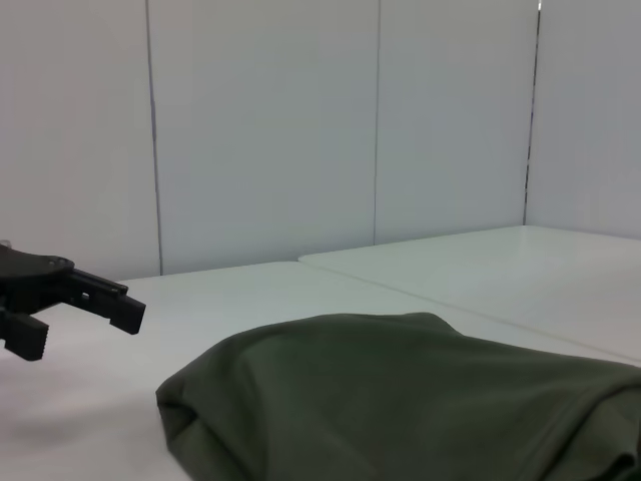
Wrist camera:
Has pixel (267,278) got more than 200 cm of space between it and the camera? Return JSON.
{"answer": false}
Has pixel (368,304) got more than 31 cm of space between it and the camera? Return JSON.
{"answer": true}
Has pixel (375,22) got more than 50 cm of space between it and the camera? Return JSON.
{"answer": true}
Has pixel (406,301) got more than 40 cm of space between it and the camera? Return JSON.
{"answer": true}
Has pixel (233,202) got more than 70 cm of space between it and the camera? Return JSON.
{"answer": true}
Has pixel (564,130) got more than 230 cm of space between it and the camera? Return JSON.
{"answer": false}
